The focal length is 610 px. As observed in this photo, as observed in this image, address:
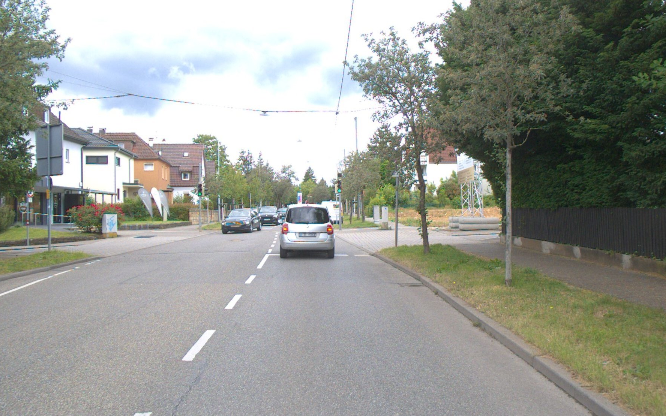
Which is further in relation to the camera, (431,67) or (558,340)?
(431,67)

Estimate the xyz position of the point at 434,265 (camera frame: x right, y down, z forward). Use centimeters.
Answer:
(231, 125, 1384)

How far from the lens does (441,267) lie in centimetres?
1306

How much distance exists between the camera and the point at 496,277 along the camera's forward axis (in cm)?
1089

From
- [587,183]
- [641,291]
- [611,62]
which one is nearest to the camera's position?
[641,291]

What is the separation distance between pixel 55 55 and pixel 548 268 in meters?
12.7

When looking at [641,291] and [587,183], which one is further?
[587,183]

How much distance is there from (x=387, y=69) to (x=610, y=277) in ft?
23.9

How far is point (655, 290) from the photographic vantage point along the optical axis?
29.7ft

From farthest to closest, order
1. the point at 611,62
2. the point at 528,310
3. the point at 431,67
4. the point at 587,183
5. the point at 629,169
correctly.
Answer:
1. the point at 431,67
2. the point at 587,183
3. the point at 629,169
4. the point at 611,62
5. the point at 528,310

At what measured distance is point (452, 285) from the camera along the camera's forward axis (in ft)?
35.7

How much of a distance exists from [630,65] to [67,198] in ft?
139

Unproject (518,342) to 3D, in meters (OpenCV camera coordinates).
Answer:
(2.03, 1.40, 6.63)

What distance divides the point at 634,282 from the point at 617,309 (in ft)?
8.89

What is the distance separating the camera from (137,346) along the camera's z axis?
6.65m

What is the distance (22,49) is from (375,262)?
34.2ft

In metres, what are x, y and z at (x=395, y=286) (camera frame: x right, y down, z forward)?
(1.21, 1.45, 11.78)

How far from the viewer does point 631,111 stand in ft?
36.1

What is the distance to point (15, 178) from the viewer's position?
21.5 meters

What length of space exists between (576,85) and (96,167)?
51.8 m

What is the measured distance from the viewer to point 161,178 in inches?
2831

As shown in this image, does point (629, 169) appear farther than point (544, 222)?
No

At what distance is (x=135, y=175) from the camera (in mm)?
70197
